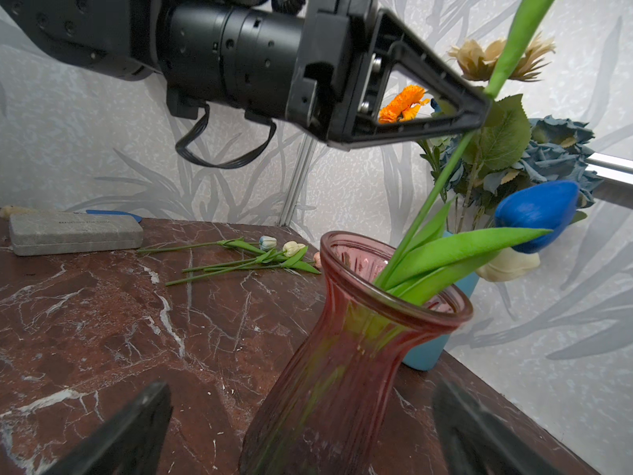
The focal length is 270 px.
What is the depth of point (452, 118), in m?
0.154
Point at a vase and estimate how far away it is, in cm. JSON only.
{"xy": [312, 432], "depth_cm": 17.8}
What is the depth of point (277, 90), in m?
0.159
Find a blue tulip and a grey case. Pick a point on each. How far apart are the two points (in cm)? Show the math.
Blue tulip: pixel (544, 205), depth ≈ 15.2 cm
Grey case: pixel (46, 231), depth ≈ 38.2 cm
Gap across the image ≈ 50.2 cm
Depth gap = 38.2 - 15.2 = 23.0 cm
Straight-line distance = sqrt(gap across the image^2 + depth gap^2) = sqrt(50.2^2 + 23.0^2) = 55.2 cm
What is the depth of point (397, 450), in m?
0.313
